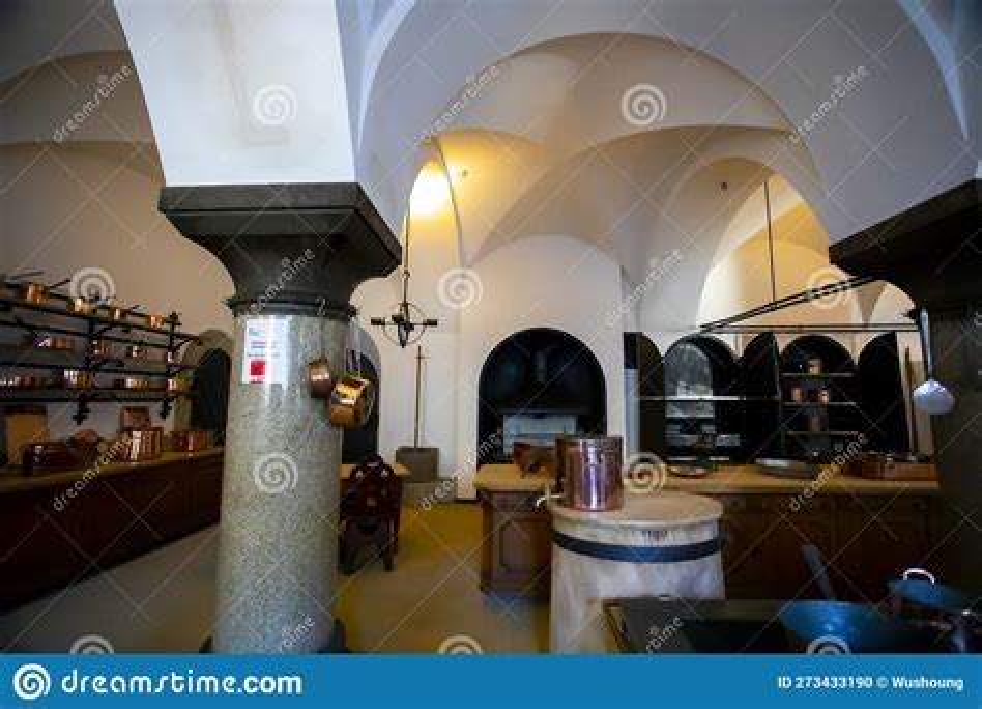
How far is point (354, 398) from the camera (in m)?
1.525
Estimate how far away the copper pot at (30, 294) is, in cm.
353.7
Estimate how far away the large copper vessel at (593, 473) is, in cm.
168.4
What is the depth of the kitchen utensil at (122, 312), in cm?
440.8
